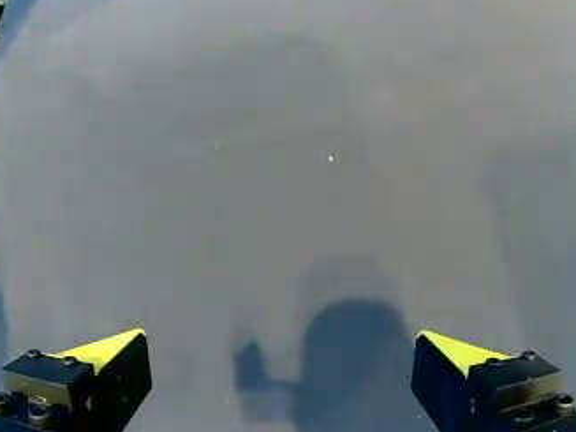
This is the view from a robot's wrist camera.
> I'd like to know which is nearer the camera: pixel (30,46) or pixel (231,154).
pixel (231,154)
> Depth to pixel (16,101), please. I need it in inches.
around 12.9 inches
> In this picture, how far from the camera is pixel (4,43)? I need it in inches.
around 14.2 inches
